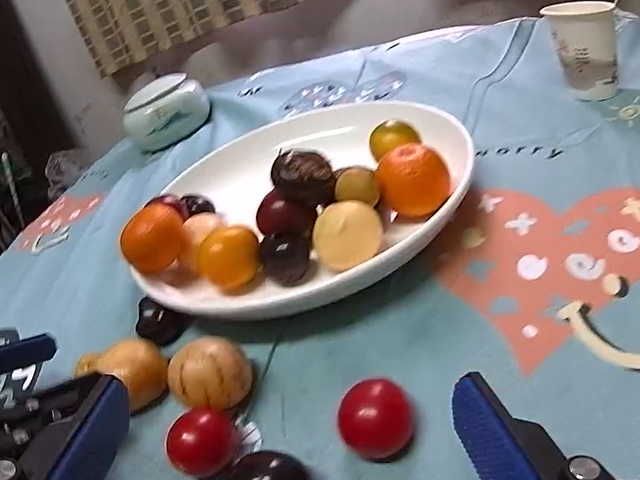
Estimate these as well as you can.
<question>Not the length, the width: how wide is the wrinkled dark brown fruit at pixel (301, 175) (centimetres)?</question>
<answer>3.7 centimetres</answer>
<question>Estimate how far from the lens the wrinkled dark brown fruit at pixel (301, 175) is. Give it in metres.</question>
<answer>0.250 metres</answer>
